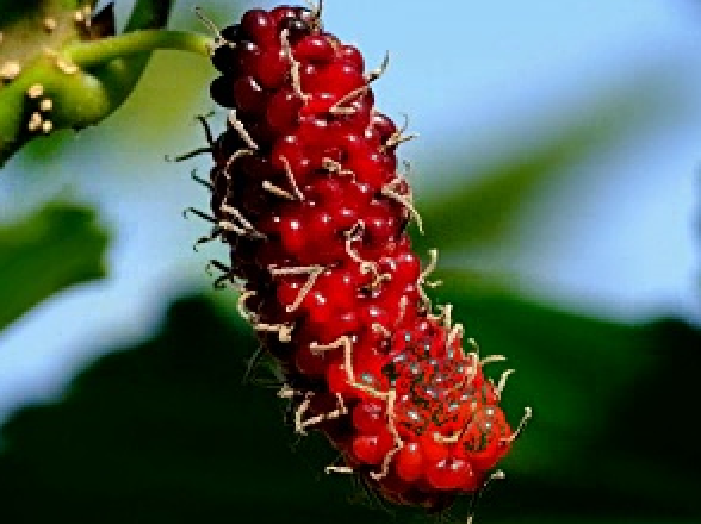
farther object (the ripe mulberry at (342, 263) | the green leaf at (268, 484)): the green leaf
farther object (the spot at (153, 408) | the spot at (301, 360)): the spot at (153, 408)
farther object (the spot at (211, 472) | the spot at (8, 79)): the spot at (211, 472)
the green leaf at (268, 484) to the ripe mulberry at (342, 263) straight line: 9 cm
